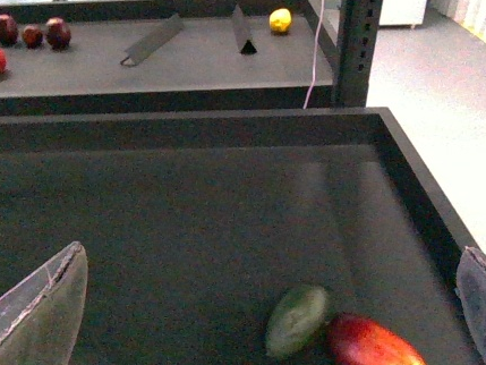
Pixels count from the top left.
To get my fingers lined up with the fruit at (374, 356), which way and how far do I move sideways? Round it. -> 5 inches right or so.
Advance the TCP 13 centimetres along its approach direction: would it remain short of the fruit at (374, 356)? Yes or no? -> Yes.
